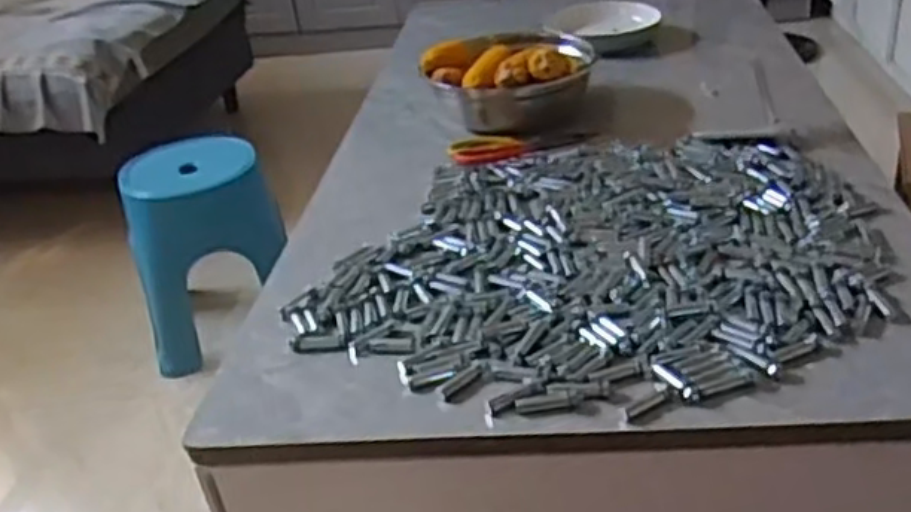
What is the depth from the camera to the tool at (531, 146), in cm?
121.5
